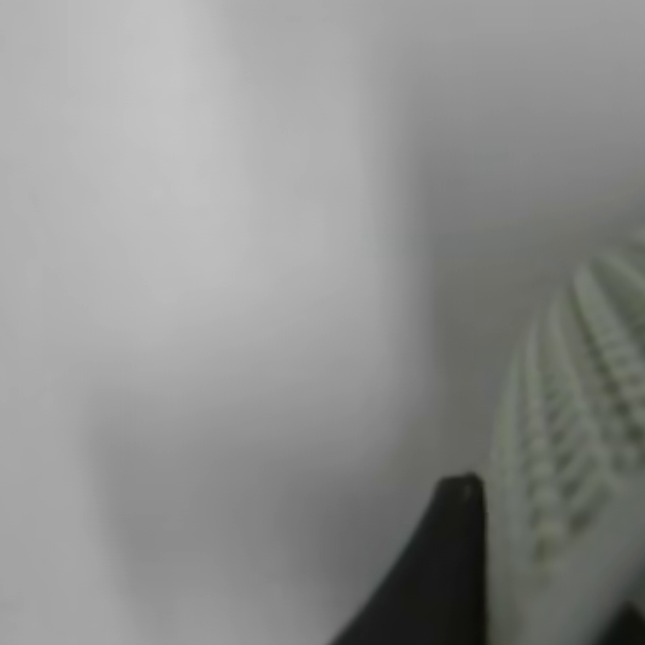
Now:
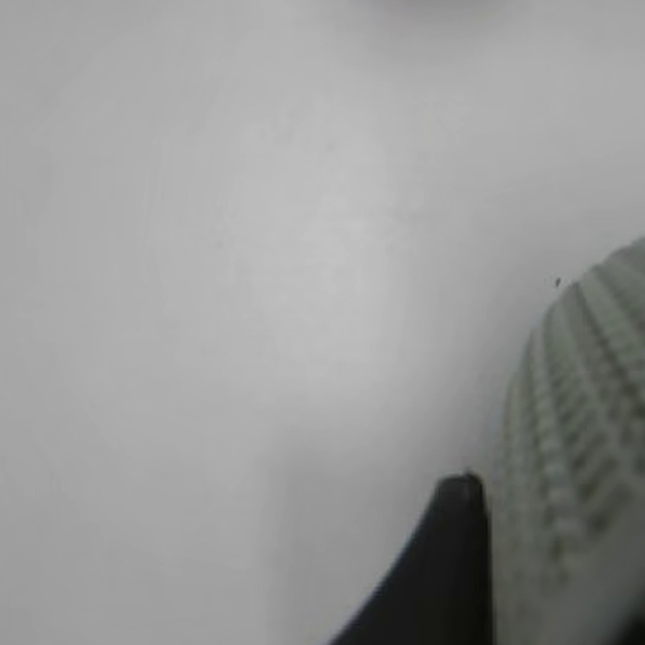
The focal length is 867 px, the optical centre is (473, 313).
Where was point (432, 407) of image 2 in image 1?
[330, 221]
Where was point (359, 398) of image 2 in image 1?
[216, 215]
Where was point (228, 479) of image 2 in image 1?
[29, 350]
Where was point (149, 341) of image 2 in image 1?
out of view
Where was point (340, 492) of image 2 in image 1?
[205, 354]
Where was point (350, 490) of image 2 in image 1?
[221, 350]
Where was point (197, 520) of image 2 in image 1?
out of view
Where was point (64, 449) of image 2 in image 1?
out of view
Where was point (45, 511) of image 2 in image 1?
out of view
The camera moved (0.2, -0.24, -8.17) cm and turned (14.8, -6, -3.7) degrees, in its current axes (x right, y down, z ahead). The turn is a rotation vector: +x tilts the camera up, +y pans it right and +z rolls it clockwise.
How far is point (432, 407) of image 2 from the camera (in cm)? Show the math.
In image 1: (330, 221)
Lens distortion: small
Corrected for the turn = (330, 221) rotated by (-14.8, 6, 3.7) degrees = (421, 440)
Parallax in y = 440 − 407 = 33 px
Pixels from centre = 440 − 313 = 127 px
Depth = (focal length × move down − pixels from centre × move ahead) ÷ parallax = (867 × (-0.24) − 127 × (-8.17)) ÷ 33 = (-208.08 − (-1037.59)) ÷ 33 = 829.51 ÷ 33 = 25.1 cm
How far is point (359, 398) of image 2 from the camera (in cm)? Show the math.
In image 1: (216, 215)
Lens distortion: small
Corrected for the turn = (216, 215) rotated by (-14.8, 6, 3.7) degrees = (312, 427)
Parallax in x = 312 − 359 = -47 px
Pixels from centre = 312 − 473 = -161 px
Depth = (focal length × move right − pixels from centre × move ahead) ÷ parallax = (867 × 0.2 − (-161) × (-8.17)) ÷ (-47) = (173.4 − 1315.37) ÷ (-47) = -1141.97 ÷ (-47) = 24.3 cm
